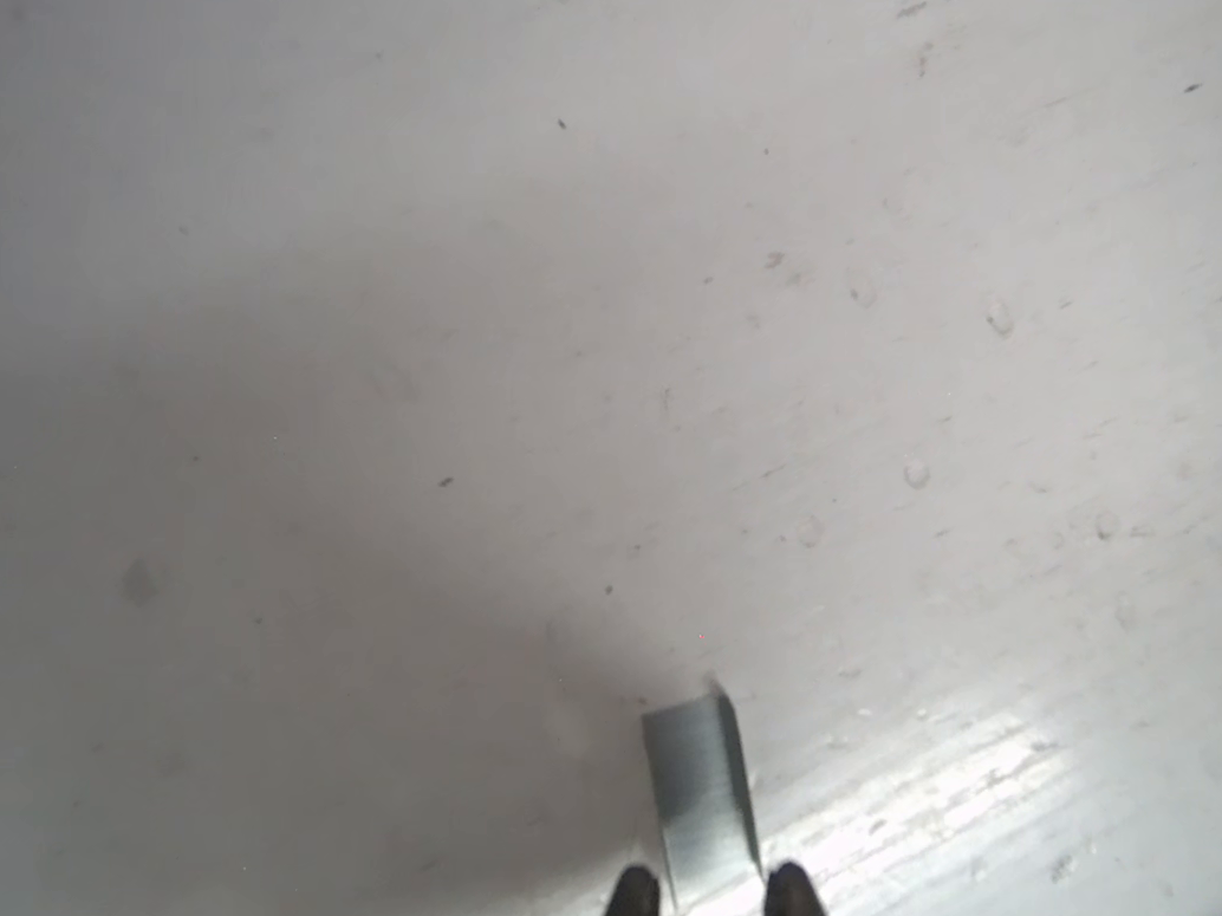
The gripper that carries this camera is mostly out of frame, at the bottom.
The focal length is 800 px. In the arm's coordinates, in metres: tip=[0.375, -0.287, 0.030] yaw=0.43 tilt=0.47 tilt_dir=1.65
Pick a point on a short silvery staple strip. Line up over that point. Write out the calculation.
Short silvery staple strip: pixel (700, 794)
Going straight down, the gripper lands at: (679, 833)
Error right in the image: about 0.003 m
Error up in the image: about 0.005 m
Image right, in the arm's axes = (cos(yaw), sin(yaw)) = (cos(0.43), sin(0.43)) = (0.909, 0.417)
Image up, in the arm's axes = (-sin(yaw), cos(yaw)) = (-0.417, 0.909)
Move = error right * image right + error up * image up = 0.003 * (0.909, 0.417) + 0.005 * (-0.417, 0.909) = (0.001, 0.006) m
Goal = tip + move = (0.375, -0.287) + (0.001, 0.006) = (0.376, -0.281) m
Length of the move = sqrt(0.001^2 + 0.006^2) = 0.006 m
Lined up before moving (within 0.02 m)? 0.006 < 0.02, so yes
